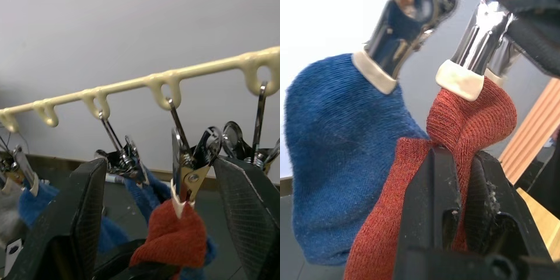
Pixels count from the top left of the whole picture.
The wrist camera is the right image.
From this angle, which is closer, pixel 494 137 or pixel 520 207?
pixel 520 207

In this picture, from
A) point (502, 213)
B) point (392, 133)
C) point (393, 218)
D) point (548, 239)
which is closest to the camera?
point (502, 213)

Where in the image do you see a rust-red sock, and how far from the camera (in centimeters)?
[469, 120], 9.1 centimeters

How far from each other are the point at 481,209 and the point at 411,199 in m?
0.02

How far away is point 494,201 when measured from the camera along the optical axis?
0.07 m

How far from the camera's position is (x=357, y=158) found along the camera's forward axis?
0.13m

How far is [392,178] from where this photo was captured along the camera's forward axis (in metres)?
0.10

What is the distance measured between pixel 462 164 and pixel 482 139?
14 millimetres

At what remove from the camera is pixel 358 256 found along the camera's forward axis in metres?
0.09

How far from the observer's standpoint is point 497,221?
0.06 metres

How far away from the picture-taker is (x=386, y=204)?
94 mm

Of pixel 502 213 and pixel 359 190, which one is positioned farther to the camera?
pixel 359 190

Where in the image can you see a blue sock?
(338, 151)

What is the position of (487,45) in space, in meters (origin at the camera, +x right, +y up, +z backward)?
(0.028, 0.040, -0.094)

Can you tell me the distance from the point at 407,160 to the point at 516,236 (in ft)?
0.17

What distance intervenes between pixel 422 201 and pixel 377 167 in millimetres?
68

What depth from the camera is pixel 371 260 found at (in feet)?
0.28

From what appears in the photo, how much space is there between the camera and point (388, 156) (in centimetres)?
12.6

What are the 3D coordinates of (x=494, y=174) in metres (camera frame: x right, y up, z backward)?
(0.025, -0.012, -0.076)
